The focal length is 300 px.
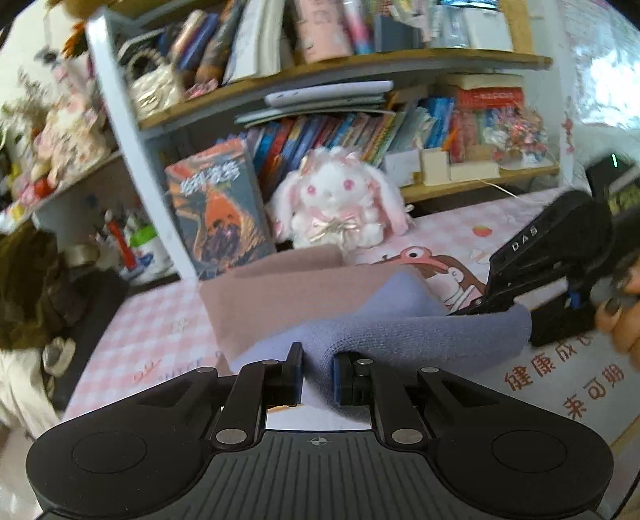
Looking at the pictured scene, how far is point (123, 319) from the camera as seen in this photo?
50.5 centimetres

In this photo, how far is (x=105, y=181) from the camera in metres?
0.718

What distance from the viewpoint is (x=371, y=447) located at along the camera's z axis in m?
0.054

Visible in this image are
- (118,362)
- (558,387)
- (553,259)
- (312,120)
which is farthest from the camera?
(312,120)

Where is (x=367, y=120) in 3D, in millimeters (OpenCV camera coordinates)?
(97, -289, 568)

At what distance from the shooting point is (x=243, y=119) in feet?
1.655

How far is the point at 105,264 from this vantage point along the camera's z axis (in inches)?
24.03

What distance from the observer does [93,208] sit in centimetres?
74.4

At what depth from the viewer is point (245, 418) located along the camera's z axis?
0.210 ft

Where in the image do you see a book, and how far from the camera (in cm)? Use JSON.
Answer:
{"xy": [219, 208], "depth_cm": 49.7}

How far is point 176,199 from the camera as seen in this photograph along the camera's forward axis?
504 millimetres

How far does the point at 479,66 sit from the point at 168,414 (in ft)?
2.497

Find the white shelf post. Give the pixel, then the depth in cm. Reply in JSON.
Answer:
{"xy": [127, 132], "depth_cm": 42.2}

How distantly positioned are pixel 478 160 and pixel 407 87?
0.232 metres

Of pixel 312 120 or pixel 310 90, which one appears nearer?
pixel 310 90

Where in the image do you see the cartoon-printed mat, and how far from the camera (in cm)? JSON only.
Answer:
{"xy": [569, 381], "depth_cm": 20.1}

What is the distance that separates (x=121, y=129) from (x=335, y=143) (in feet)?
1.353

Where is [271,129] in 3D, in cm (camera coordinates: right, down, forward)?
(-9.5, -25.7, 54.7)

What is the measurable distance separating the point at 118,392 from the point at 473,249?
58.4cm

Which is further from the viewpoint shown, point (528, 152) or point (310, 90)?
point (528, 152)
